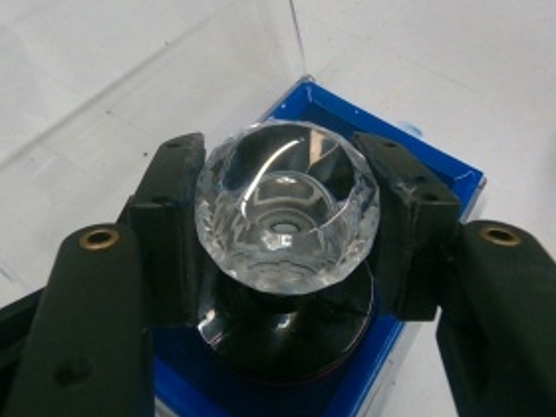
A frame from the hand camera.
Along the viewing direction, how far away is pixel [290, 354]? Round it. 10 centimeters.
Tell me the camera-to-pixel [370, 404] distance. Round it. 14 centimeters.
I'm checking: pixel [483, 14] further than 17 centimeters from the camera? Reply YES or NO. YES.
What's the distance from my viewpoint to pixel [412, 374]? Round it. 14 centimeters.
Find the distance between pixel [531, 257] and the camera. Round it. 7 centimeters.
